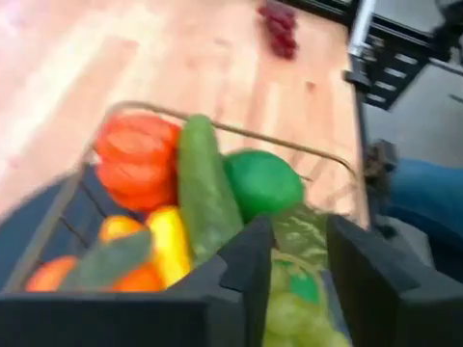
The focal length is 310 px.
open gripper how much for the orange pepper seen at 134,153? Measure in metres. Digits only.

0.054

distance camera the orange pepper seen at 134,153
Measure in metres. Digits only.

0.217

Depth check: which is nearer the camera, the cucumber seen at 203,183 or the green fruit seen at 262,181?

cucumber

